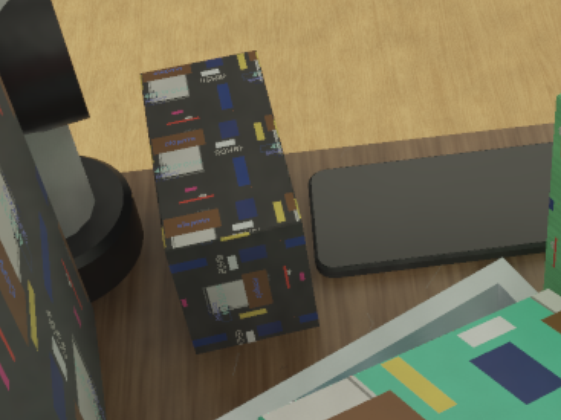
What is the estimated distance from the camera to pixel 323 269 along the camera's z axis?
58.6 cm

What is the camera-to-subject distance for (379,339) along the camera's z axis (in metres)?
0.466

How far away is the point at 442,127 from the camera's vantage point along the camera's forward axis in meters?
1.650

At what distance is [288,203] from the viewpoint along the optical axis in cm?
52.1

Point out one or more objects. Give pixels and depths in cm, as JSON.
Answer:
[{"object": "phone", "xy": [431, 211], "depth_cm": 60.2}]

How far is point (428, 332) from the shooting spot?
473mm

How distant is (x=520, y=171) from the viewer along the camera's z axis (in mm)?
614
